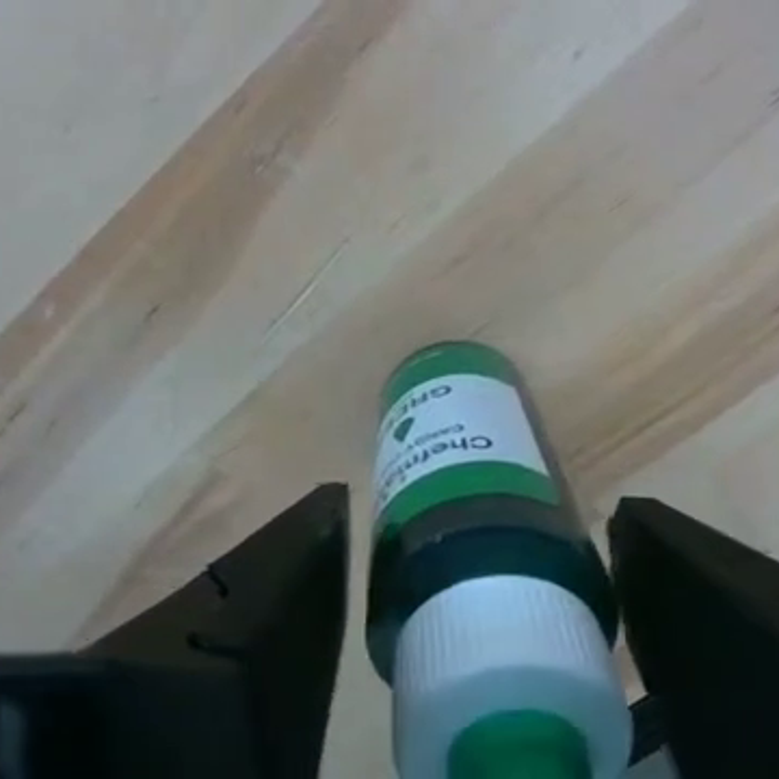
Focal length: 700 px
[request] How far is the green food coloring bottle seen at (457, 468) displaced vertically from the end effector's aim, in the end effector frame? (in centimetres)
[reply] Up: 1.1 cm
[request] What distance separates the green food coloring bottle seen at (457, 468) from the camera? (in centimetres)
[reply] Approx. 10.2 cm
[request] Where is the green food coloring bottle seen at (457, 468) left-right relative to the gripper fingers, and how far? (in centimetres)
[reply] Left: 0.5 cm
